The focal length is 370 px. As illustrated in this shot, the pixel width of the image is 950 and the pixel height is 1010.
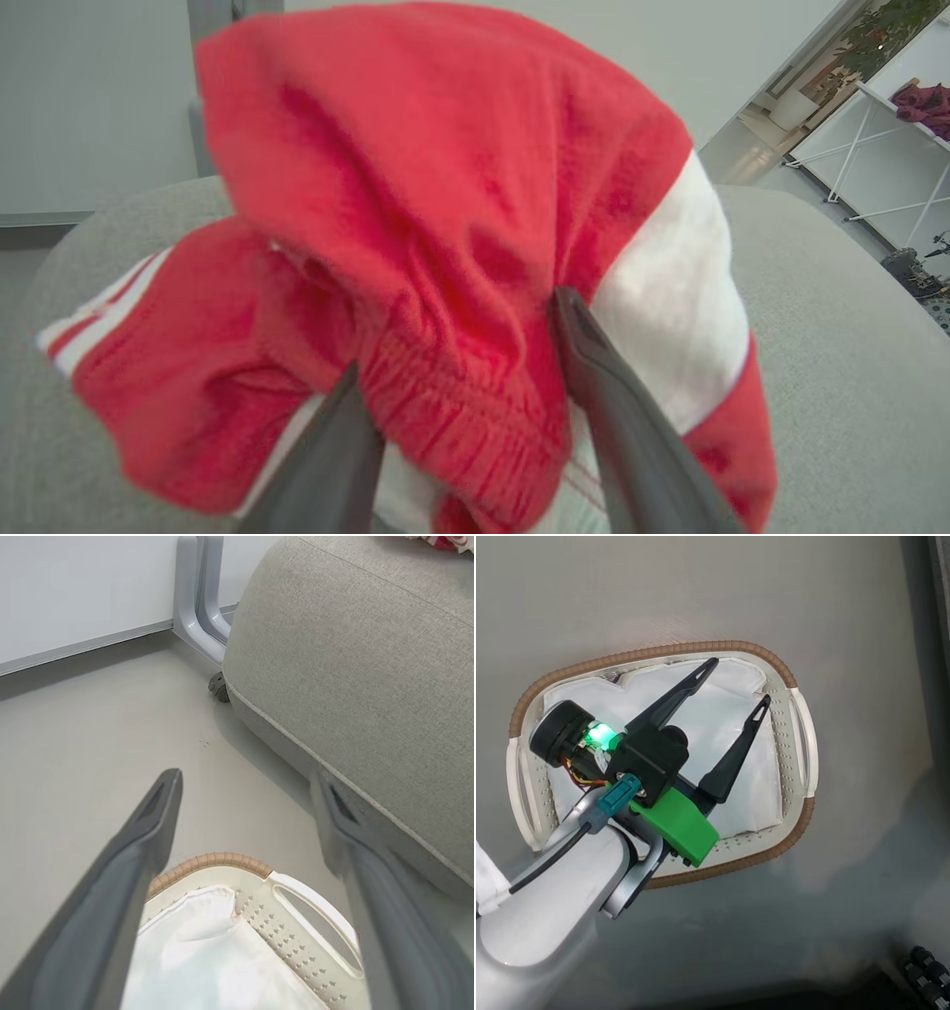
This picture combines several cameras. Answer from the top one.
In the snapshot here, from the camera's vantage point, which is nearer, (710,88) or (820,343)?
(820,343)

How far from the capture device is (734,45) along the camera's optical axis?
2.080ft

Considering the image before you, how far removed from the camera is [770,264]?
0.334m

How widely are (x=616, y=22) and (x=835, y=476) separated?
0.598 metres

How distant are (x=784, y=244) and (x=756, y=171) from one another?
2960 mm

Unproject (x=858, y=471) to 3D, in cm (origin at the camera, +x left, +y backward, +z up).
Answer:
(-21.8, -19.3, -10.1)

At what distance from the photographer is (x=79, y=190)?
1.333 feet

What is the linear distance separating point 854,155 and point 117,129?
13.548 feet

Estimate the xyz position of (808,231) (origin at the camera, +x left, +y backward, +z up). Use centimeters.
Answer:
(-42.8, -45.2, 8.1)

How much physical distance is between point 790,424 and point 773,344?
0.218 ft

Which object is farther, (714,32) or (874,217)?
(874,217)

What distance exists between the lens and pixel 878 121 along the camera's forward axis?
2499 millimetres

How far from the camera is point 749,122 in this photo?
341.4 cm

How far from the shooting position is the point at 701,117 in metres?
0.767

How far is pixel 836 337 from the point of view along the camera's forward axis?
28.6cm

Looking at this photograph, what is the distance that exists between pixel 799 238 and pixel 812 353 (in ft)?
0.781

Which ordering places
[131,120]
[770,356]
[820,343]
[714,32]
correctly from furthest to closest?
[714,32], [131,120], [820,343], [770,356]

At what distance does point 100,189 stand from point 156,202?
14.54 inches

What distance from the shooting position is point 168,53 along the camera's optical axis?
347mm

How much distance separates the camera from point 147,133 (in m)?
0.393

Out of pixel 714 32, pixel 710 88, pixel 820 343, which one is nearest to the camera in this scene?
pixel 820 343

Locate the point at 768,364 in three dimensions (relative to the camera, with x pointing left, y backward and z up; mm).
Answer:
(-186, -226, -44)

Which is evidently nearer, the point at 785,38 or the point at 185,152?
the point at 185,152
